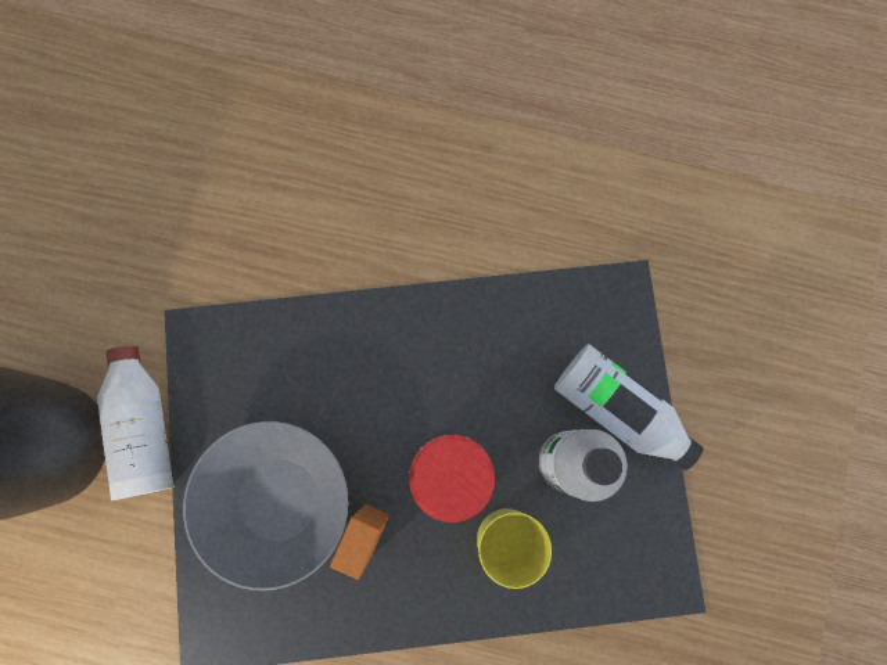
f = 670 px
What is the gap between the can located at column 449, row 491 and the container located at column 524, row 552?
18mm
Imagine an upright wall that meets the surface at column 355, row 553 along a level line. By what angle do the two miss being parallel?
90 deg
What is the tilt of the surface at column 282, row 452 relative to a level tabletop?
46 deg
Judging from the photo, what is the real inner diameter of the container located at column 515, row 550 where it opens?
63mm
